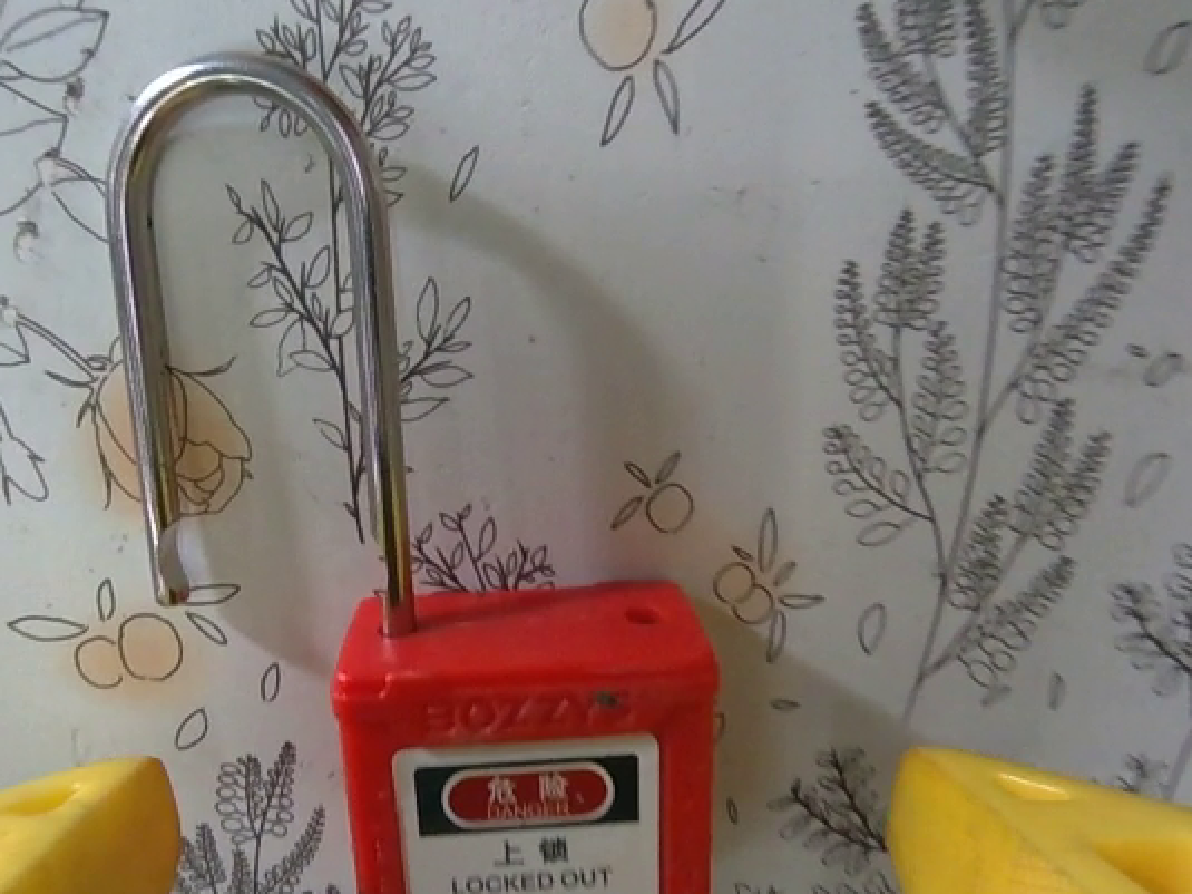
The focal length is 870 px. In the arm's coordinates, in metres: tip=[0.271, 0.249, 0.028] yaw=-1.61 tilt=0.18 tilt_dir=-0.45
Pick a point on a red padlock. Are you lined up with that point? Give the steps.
Red padlock: at (529, 732)
Where the gripper would land: (534, 794)
Error right in the image ≈ 0.000 m
Error up in the image ≈ 0.011 m
Image right, in the arm's axes = (cos(yaw), sin(yaw)) = (cos(-1.61), sin(-1.61)) = (-0.039, -0.999)
Image up, in the arm's axes = (-sin(yaw), cos(yaw)) = (0.999, -0.039)
Move = error right × image right + error up × image up = 0.000 × (-0.039, -0.999) + 0.011 × (0.999, -0.039) = (0.011, 0.000) m
Goal = tip + move = (0.271, 0.249) + (0.011, 0.000) = (0.282, 0.249) m
Length of the move = √(0.011² + 0.000²) = 0.011 m
Lined up (within 0.02 m)? 0.011 < 0.02, so yes
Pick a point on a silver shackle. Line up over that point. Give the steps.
Silver shackle: at (228, 72)
Where the gripper would land: (534, 794)
Error right in the image ≈ -0.028 m
Error up in the image ≈ 0.074 m
Image right, in the arm's axes = (cos(yaw), sin(yaw)) = (cos(-1.61), sin(-1.61)) = (-0.039, -0.999)
Image up, in the arm's axes = (-sin(yaw), cos(yaw)) = (0.999, -0.039)
Move = error right × image right + error up × image up = -0.028 × (-0.039, -0.999) + 0.074 × (0.999, -0.039) = (0.075, 0.025) m
Goal = tip + move = (0.271, 0.249) + (0.075, 0.025) = (0.346, 0.274) m
Length of the move = √(0.075² + 0.025²) = 0.079 m
Lined up before the move (within 0.02 m)? 0.079 ≥ 0.02, so no
